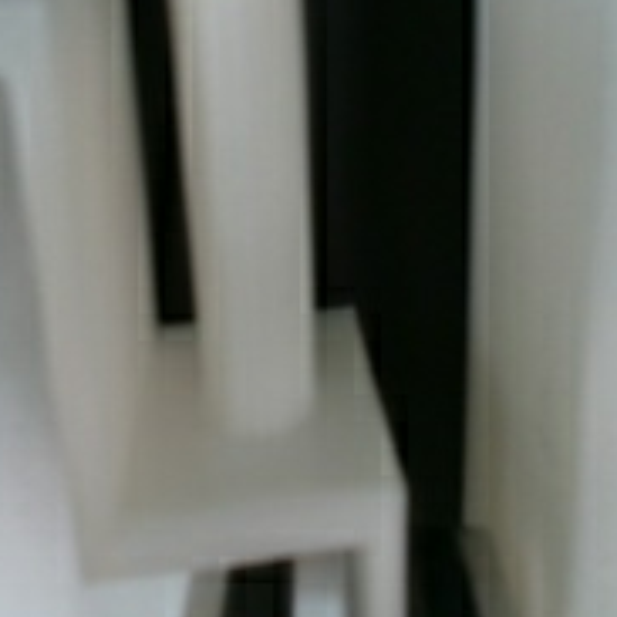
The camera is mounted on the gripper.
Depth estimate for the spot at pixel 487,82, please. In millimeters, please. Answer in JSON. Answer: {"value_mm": 79}
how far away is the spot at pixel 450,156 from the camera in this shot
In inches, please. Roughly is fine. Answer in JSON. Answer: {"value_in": 3}
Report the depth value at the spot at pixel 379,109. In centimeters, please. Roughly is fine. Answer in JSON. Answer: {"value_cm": 8}
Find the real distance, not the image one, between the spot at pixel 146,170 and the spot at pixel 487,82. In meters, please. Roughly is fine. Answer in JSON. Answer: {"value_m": 0.05}
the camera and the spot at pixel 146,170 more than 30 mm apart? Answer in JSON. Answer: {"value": true}
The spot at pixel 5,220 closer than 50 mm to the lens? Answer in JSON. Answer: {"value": false}
